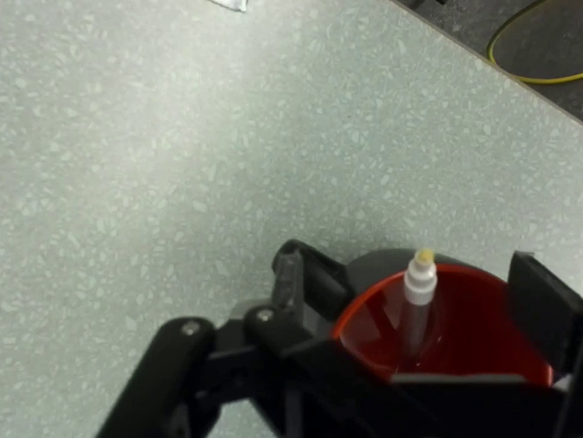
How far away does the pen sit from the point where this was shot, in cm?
14.6 centimetres
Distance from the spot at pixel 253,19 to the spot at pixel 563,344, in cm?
20.3 centimetres
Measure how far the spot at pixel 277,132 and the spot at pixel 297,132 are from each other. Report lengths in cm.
1.1 centimetres
